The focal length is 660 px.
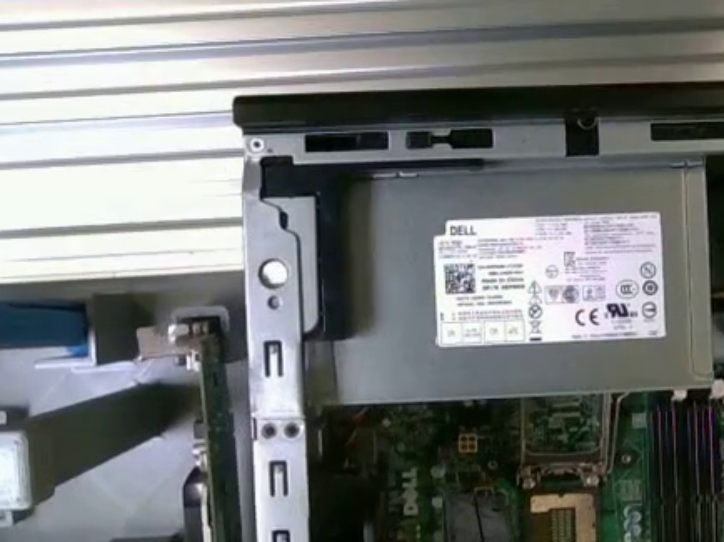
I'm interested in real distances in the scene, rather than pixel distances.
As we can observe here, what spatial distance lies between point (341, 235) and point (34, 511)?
0.937 ft

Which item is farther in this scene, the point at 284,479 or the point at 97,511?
the point at 97,511

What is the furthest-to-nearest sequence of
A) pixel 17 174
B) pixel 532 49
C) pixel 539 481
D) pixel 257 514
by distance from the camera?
pixel 17 174 > pixel 532 49 > pixel 539 481 > pixel 257 514

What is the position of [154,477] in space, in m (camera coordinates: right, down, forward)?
(-0.117, 0.117, 0.378)

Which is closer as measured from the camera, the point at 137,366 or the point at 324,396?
the point at 324,396

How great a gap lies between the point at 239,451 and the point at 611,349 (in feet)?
0.77

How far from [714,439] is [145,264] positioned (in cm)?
33.6

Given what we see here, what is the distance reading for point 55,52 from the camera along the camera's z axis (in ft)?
1.33

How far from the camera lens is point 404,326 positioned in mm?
222

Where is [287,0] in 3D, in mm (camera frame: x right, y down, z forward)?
(-41, -154, 393)

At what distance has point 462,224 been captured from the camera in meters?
0.22

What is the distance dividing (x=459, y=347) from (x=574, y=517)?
0.625 ft

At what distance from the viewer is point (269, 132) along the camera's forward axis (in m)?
0.22

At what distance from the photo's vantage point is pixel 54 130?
0.40 m

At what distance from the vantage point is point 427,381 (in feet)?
0.72

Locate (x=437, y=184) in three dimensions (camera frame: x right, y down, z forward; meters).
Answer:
(0.026, -0.029, 0.224)

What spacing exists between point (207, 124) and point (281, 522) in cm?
25.6

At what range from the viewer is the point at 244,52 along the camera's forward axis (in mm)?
394

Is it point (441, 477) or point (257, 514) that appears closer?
point (257, 514)

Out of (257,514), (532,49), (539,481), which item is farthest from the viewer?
(532,49)

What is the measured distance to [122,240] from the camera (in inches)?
15.55

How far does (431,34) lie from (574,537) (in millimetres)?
297

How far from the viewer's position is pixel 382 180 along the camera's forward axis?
22.5 centimetres
